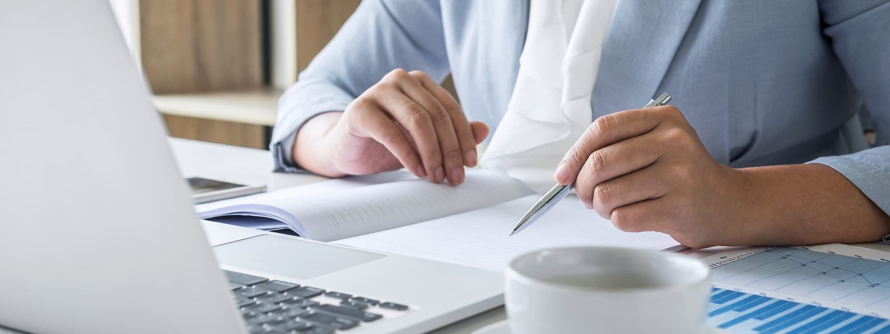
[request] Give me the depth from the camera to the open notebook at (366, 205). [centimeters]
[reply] 85.4 cm
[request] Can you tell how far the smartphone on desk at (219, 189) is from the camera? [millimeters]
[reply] 952 mm
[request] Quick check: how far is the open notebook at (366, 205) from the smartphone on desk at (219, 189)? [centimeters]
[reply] 15.4 cm
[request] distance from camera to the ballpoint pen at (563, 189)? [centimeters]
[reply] 77.9 cm
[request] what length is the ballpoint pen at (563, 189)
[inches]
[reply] 5.1 in
